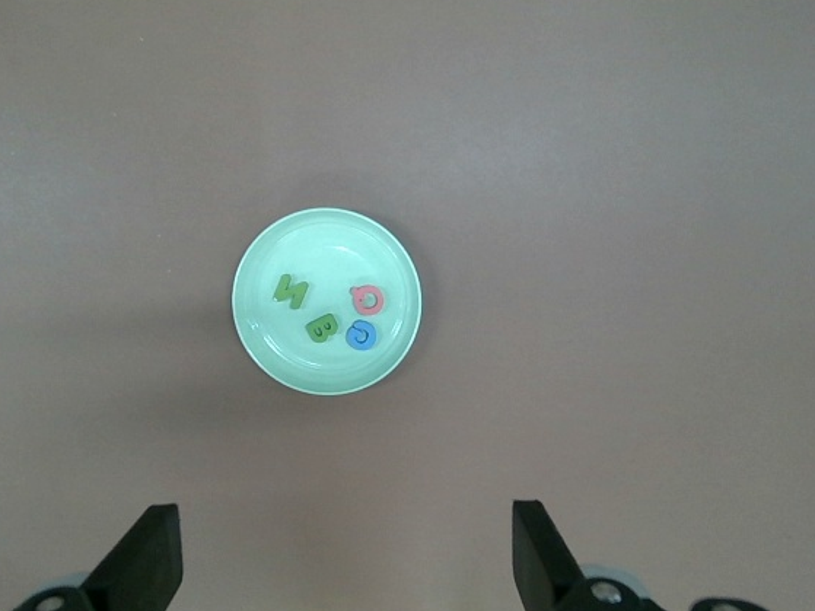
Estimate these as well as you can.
### Let me know whether the mint green plate exceeds 4.9 in in width.
Yes.

### From this vantage point, how far off is the mint green plate? In inches, please. Use a full sentence.
The photo places the mint green plate at a depth of 24.1 in.

